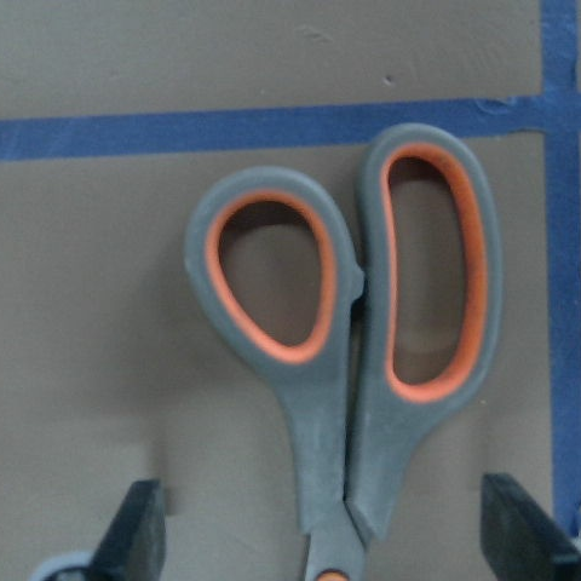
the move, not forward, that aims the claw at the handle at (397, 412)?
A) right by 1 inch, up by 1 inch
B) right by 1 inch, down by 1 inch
A)
